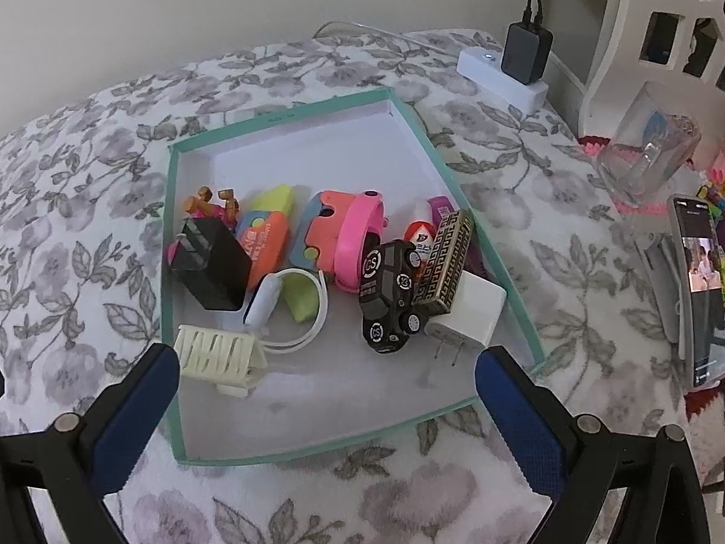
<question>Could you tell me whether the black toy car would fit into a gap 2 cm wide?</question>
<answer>No</answer>
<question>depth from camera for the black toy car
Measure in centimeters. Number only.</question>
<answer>21.9</answer>
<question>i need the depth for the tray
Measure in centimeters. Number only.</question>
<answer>21.3</answer>
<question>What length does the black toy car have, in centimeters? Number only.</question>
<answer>6.8</answer>
